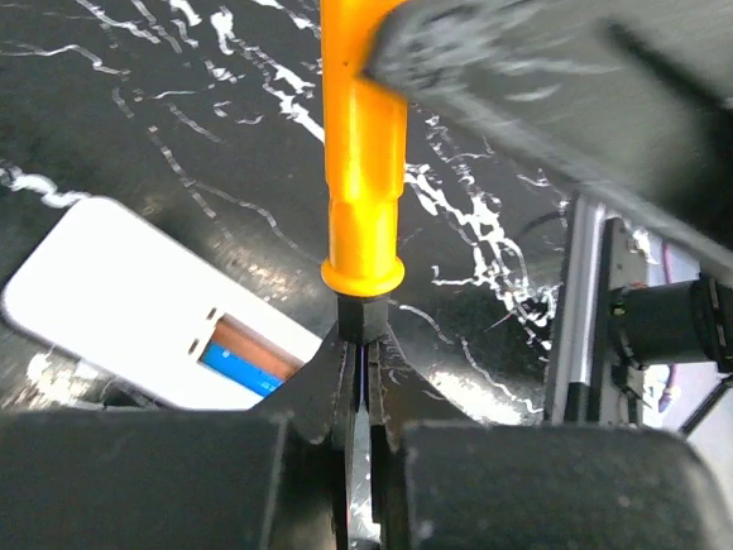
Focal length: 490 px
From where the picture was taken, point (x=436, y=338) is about 277 millimeters away.
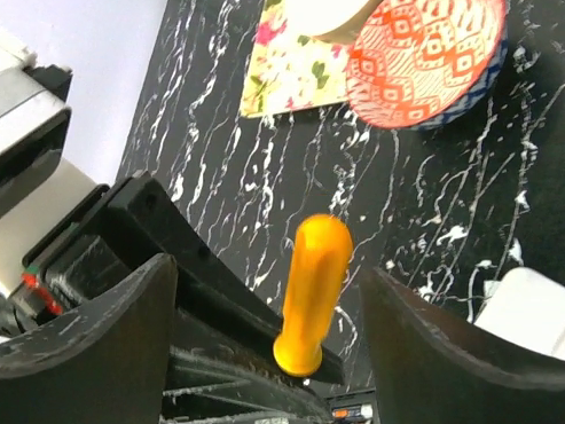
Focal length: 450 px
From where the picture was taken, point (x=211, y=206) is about 546 millimeters away.
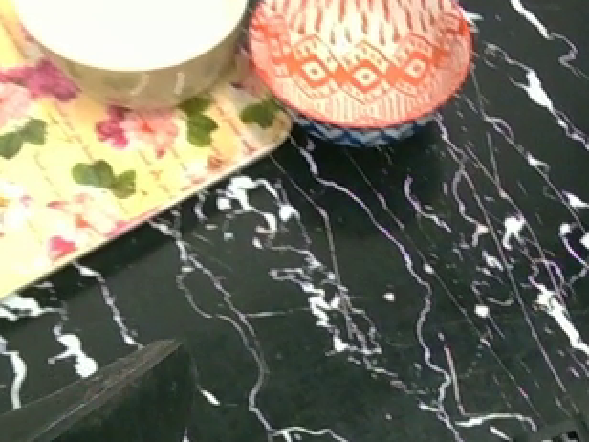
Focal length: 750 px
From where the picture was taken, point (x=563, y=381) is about 358 millimeters away.
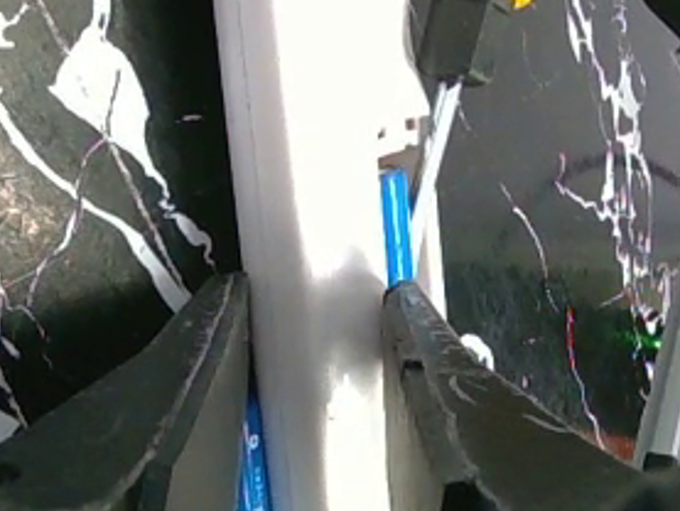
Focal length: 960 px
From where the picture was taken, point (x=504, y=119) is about 247 millimeters away.
